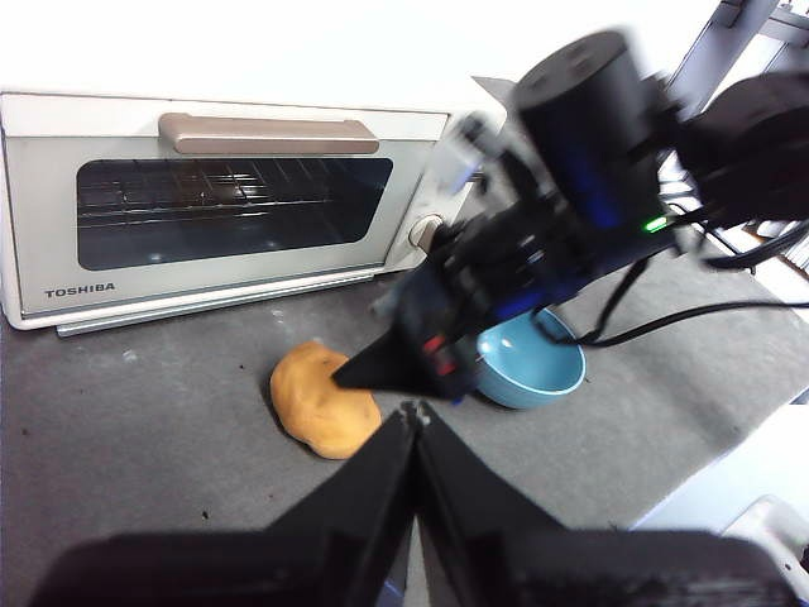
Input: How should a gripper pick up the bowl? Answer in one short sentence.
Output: Pinch it gently by the rim and keep it level as it is lifted.
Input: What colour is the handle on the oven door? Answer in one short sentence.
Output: The oven door's handle is a pinkish brown.
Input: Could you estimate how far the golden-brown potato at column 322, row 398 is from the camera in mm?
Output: 395 millimetres
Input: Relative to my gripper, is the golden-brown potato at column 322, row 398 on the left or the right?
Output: left
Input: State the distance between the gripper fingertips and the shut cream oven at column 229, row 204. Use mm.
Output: 321 millimetres
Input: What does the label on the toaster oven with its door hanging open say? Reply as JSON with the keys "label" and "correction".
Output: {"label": "TOSHIBA", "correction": "The toaster oven's door is closed, not hanging open."}
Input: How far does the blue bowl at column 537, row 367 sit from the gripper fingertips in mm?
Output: 436 millimetres
